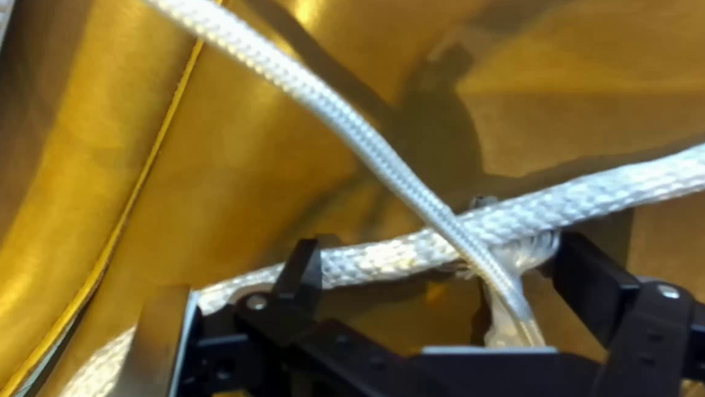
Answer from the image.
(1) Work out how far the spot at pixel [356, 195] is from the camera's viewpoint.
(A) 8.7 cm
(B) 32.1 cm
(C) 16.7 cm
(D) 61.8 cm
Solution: (C) 16.7 cm
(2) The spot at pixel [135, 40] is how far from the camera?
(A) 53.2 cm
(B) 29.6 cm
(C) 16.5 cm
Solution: (C) 16.5 cm
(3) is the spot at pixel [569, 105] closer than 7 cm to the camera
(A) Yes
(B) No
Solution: (B) No
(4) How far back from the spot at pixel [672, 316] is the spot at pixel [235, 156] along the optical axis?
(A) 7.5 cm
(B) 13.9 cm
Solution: (A) 7.5 cm
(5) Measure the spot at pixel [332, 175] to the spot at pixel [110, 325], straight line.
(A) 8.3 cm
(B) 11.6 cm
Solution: (B) 11.6 cm
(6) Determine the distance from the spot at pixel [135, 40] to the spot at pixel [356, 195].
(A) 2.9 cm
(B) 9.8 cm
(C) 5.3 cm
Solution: (B) 9.8 cm
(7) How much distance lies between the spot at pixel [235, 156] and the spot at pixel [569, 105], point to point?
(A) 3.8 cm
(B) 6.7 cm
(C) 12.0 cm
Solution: (C) 12.0 cm
